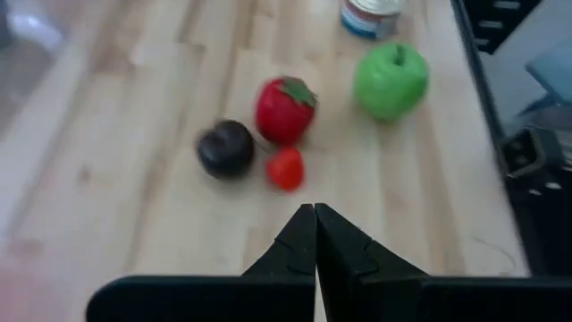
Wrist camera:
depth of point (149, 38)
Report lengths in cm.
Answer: 38.2 centimetres.
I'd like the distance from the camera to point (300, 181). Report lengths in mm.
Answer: Estimated at 291 millimetres.
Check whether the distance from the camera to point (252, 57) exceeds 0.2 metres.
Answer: Yes.
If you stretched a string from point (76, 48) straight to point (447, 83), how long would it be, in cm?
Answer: That's roughly 48.3 centimetres.
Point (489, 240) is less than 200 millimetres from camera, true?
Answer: No.
